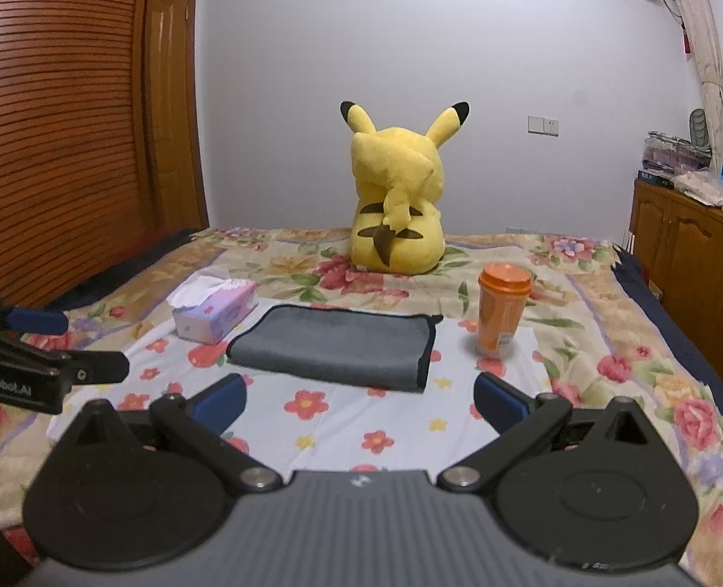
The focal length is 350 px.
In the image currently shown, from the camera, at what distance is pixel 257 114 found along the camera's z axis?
1724 millimetres

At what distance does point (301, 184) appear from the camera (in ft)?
6.118

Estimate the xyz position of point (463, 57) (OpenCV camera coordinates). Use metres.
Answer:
(0.511, -1.184, 1.378)

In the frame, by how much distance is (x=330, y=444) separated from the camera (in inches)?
14.45

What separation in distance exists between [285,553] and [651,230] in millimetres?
1953

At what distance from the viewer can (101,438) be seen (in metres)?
0.066

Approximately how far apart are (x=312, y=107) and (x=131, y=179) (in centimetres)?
110.9

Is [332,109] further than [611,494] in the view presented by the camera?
Yes

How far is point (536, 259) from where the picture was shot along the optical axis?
35.60 inches

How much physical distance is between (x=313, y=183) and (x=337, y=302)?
1.303 m

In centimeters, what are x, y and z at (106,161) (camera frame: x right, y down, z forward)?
(-75.0, -39.1, 75.6)

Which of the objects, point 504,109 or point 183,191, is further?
point 183,191

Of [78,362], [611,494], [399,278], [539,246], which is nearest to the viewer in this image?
[611,494]

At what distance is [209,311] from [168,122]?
5.361 feet

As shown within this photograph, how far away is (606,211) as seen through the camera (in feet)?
4.981

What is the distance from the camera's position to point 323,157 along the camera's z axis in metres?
1.771

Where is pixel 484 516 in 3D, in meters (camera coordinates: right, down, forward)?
(0.020, 0.036, 0.044)

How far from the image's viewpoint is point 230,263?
3.033ft

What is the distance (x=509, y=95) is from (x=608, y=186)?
0.728m

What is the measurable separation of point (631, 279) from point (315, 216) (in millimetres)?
1607

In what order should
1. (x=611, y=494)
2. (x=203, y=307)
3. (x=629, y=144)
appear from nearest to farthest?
(x=611, y=494) < (x=203, y=307) < (x=629, y=144)

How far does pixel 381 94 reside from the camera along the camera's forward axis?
5.118 ft

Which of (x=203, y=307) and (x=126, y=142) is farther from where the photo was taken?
(x=126, y=142)
